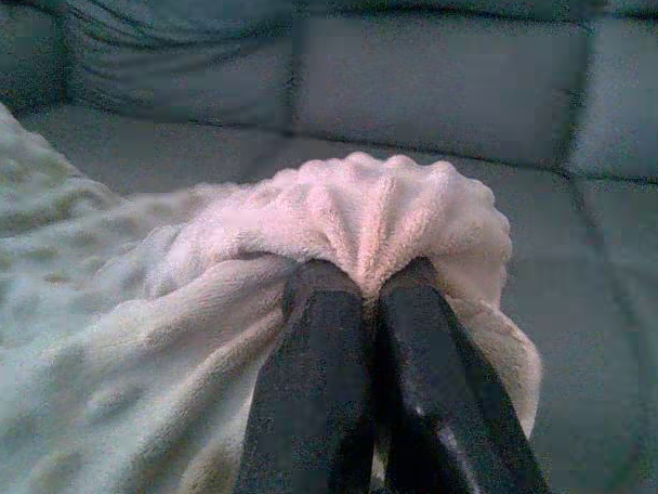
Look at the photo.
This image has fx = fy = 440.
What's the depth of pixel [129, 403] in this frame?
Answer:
Somewhere near 3.7 inches.
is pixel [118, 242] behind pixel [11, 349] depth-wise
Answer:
yes
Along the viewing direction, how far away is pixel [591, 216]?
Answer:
Around 27.1 inches.
